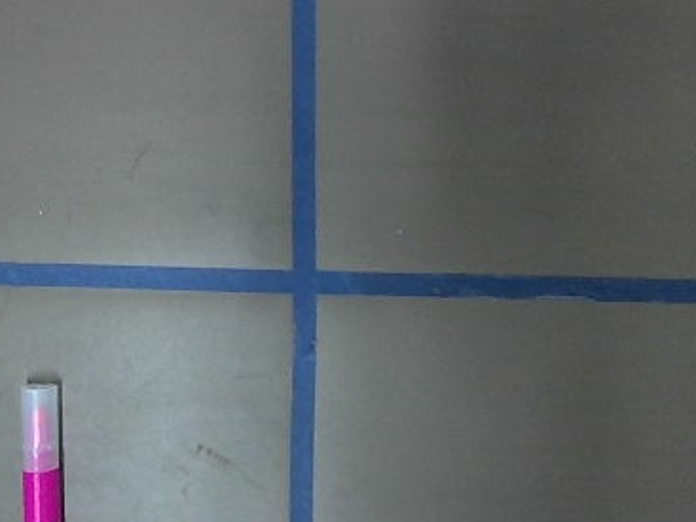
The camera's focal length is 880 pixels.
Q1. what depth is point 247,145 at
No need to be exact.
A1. 34 centimeters or so.

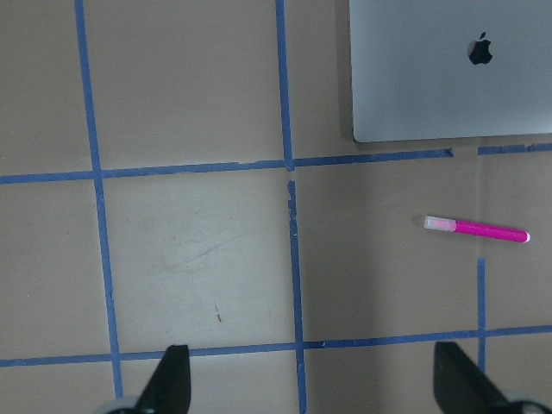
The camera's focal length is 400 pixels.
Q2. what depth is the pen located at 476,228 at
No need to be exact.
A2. 50 centimeters or so.

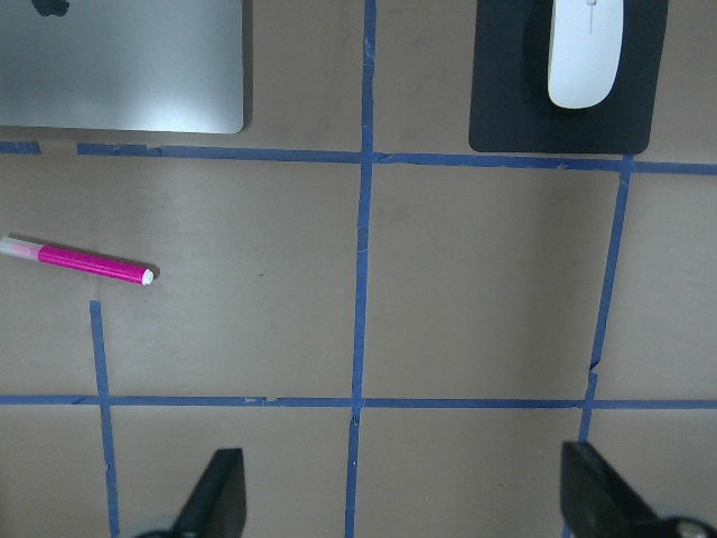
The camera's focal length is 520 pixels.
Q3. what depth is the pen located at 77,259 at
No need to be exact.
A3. 46 centimeters or so.

